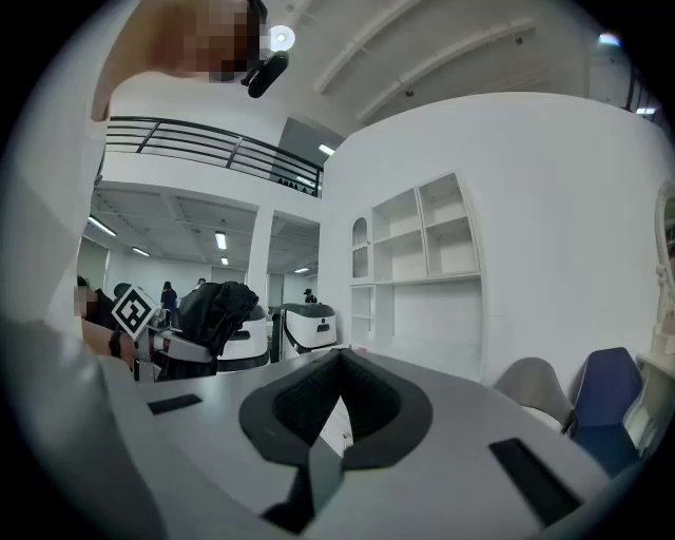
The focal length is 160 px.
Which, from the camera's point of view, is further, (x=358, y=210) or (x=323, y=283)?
(x=323, y=283)

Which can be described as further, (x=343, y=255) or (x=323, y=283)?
(x=323, y=283)

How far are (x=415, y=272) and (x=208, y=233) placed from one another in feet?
15.299

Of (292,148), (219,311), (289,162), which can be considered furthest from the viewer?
(292,148)

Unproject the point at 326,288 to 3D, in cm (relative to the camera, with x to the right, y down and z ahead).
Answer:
(-18.7, 26.7, 217.0)

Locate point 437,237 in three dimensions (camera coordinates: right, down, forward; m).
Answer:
(0.689, -0.222, 1.016)

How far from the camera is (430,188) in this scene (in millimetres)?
953

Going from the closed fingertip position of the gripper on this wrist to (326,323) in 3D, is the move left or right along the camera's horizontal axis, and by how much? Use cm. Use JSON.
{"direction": "left", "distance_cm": 13.5}

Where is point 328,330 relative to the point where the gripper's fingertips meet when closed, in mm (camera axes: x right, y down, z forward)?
(-114, 598, 1508)

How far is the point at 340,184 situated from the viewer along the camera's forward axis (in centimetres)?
228.1

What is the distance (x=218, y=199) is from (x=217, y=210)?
895 mm

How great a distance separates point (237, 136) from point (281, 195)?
1473 mm

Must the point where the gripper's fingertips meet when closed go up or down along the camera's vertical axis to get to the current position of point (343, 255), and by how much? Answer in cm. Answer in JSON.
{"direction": "up", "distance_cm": 22.0}

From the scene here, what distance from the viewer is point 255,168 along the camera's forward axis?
88.70 inches

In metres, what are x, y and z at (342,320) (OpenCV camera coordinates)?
(0.026, 0.594, 1.799)

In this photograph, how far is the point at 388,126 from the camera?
1.581 meters

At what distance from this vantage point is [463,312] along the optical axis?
856mm

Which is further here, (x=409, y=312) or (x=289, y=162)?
(x=289, y=162)

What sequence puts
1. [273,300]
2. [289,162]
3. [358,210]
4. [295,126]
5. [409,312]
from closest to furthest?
[409,312]
[358,210]
[289,162]
[295,126]
[273,300]

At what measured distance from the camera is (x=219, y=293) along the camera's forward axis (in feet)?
0.834

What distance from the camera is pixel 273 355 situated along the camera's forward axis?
155.3cm

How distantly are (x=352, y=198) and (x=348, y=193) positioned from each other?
0.158 m

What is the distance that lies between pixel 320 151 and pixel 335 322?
4.751m

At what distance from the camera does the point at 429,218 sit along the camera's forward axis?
989 millimetres

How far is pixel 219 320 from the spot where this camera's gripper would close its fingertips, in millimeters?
259

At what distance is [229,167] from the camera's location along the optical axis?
6.317 feet

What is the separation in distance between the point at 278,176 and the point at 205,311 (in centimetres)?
297.4
